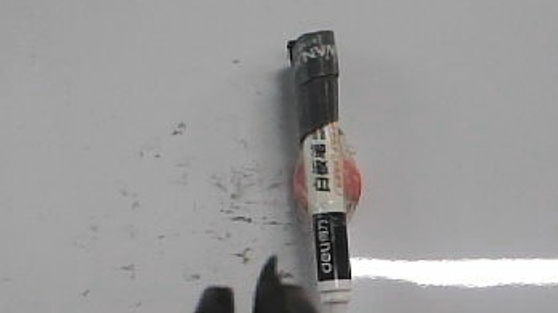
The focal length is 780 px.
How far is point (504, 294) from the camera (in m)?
0.335
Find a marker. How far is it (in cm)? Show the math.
Location: (326, 174)
Edges: (295, 189), (358, 186)
Size in pixels = √((358 - 295)² + (189 - 186)²) = 63 px
Actual size ≈ 2.6 cm
Distance = focal length × actual size / size in pixels = 780 × 2.6 / 63 = 32.2 cm
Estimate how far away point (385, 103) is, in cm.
35.2
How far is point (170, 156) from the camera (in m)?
0.350
